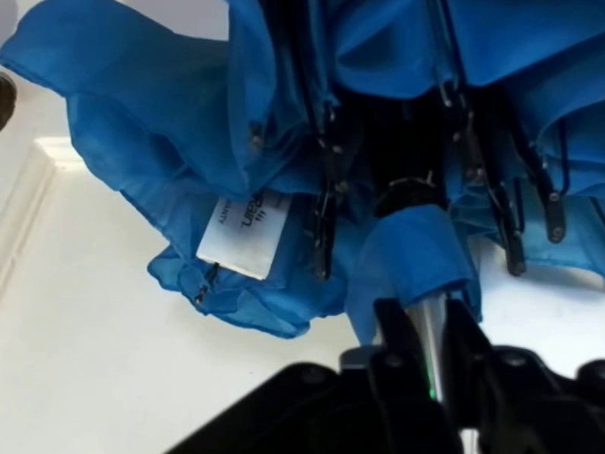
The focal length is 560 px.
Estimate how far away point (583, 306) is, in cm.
27.1
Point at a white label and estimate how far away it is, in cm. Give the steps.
Location: (240, 242)
Edge pixels: (212, 215), (278, 239)
Span in pixels = √((278 − 212)² + (239 − 215)²) = 70 px
Actual span ≈ 2.5 cm
Depth = focal length × actual span / span in pixels = 560 × 2.5 / 70 = 20.0 cm
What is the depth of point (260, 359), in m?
0.282
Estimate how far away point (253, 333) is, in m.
0.288
